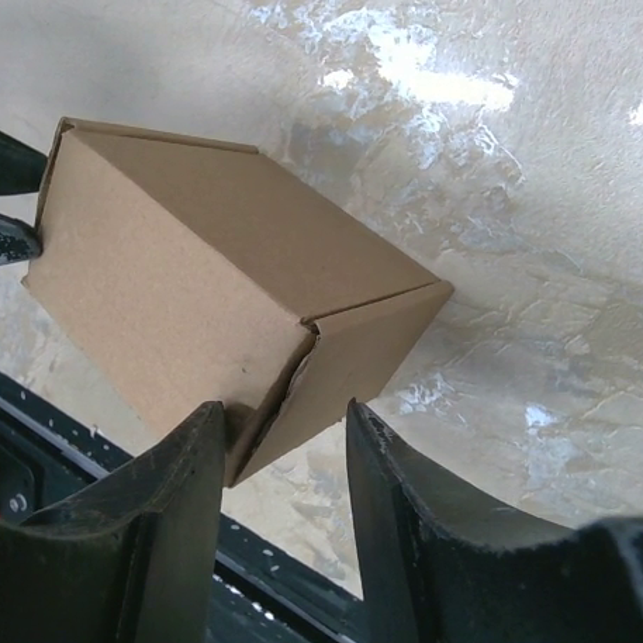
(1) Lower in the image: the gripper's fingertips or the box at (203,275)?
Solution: The gripper's fingertips.
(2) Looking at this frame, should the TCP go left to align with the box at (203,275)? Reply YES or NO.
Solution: YES.
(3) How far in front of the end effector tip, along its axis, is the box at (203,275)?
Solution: ~2.8 cm.
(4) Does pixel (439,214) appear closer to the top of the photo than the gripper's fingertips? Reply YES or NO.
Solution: YES.
